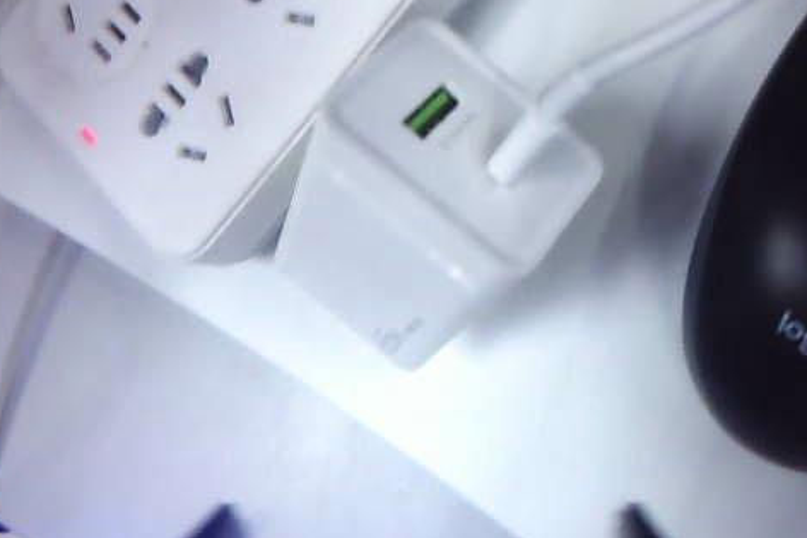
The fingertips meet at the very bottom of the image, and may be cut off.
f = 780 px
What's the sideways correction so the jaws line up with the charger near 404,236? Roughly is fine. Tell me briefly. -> It comes to 9 millimetres left.
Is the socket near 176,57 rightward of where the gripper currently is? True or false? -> false
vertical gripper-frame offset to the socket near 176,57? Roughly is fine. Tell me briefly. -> Jog 14 millimetres up.
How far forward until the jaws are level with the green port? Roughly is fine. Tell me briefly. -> 64 millimetres ahead.
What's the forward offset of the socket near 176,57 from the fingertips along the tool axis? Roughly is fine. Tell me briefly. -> Roughly 123 millimetres.
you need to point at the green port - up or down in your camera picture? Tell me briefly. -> In the picture, up.
